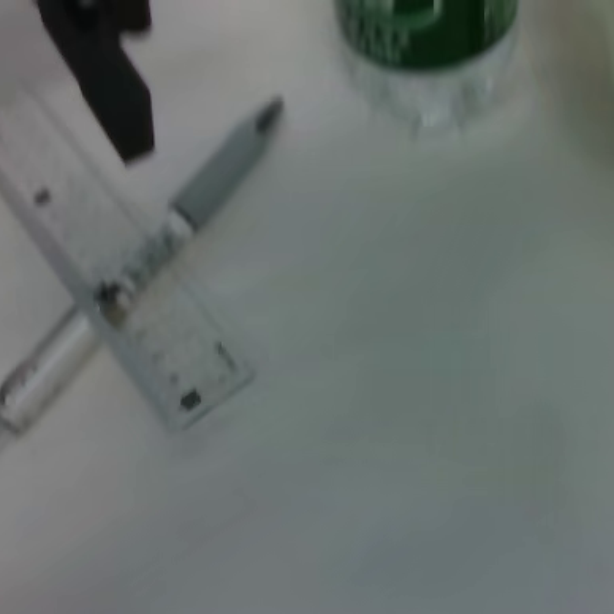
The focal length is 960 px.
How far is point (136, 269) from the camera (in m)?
0.304
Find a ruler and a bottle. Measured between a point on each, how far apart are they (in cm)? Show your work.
Ruler: pixel (170, 341), depth ~ 30.3 cm
Bottle: pixel (426, 59), depth ~ 29.7 cm
Gap across the image ~ 11.9 cm
Depth gap = 30.3 - 29.7 = 0.6 cm
Total distance = sqrt(gap across the image**2 + depth gap**2) = sqrt(11.9**2 + 0.6**2) = 11.9 cm
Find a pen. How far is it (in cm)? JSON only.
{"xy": [57, 360], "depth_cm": 29.5}
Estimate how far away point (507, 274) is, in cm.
30.5
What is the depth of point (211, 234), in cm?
31.8
